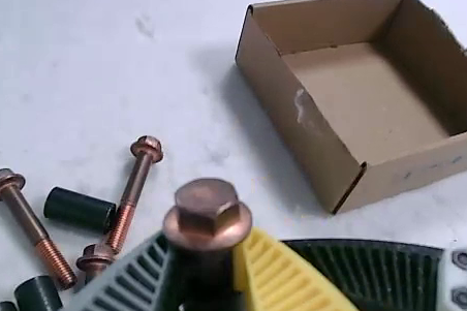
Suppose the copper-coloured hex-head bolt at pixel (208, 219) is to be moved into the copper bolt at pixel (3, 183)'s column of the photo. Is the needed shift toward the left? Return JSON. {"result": "yes"}
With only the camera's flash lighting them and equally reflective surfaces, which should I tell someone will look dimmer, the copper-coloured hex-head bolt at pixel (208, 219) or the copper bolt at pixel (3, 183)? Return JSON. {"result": "the copper bolt"}
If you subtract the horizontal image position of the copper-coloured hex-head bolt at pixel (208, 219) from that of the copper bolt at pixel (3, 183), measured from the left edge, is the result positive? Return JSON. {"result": "no"}
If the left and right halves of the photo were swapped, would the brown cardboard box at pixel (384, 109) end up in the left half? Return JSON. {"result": "yes"}
